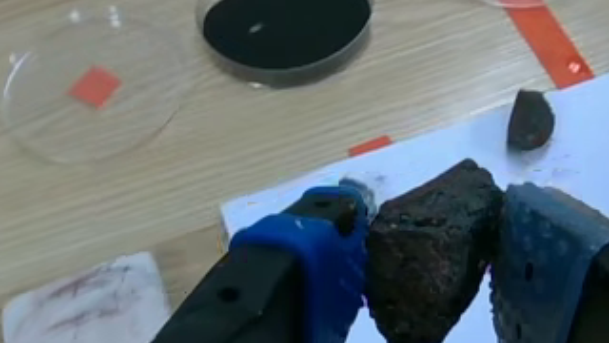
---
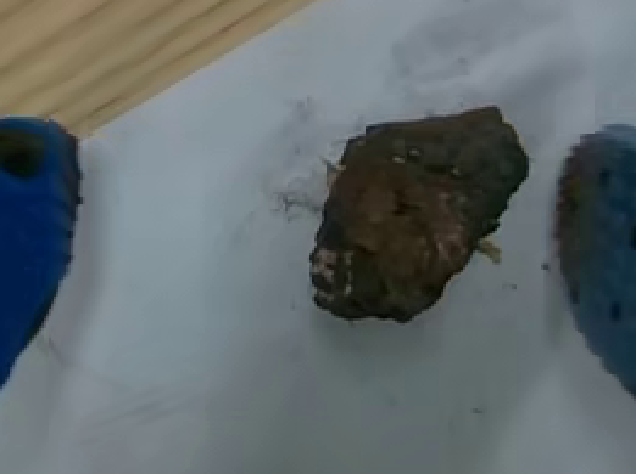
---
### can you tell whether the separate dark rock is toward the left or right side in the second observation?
right

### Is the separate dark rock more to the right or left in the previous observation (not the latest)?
right

